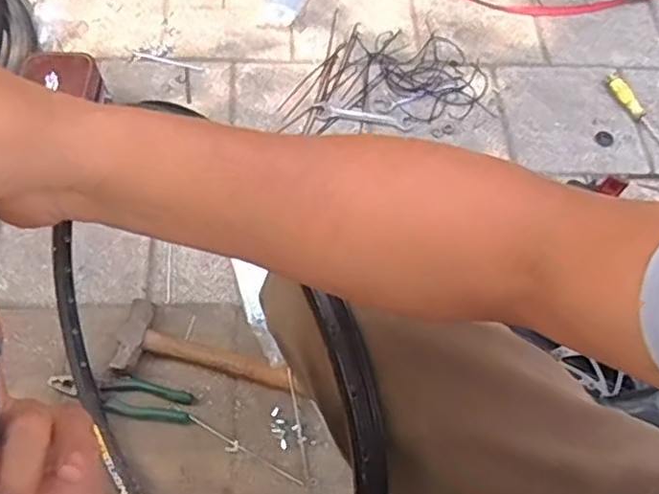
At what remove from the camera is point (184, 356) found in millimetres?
930

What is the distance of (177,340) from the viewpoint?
3.053 feet

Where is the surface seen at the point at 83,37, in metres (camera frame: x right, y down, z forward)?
(-0.455, -0.387, 1.162)

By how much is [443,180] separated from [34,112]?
7.43 inches

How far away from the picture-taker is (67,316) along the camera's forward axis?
2.820 feet

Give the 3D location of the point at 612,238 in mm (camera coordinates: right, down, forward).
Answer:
(125, -4, 304)

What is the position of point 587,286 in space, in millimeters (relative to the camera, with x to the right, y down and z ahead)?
(118, 18, 314)

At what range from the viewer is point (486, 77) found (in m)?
1.229

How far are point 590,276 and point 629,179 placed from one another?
3.185 ft

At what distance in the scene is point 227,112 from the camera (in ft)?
3.746

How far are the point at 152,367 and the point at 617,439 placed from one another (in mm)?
640

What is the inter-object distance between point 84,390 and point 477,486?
23.30 inches

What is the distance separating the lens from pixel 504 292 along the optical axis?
331 millimetres

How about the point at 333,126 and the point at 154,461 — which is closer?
the point at 154,461

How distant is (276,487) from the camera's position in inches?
35.29

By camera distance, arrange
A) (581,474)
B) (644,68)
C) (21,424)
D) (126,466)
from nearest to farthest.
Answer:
(21,424), (581,474), (126,466), (644,68)

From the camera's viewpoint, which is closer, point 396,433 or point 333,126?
point 396,433

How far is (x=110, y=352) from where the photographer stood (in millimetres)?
908

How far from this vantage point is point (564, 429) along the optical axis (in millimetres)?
470

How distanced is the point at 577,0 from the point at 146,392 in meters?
1.113

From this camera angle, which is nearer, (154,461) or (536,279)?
(536,279)

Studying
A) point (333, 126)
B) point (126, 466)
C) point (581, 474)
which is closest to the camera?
point (581, 474)

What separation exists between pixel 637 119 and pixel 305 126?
1.988 ft
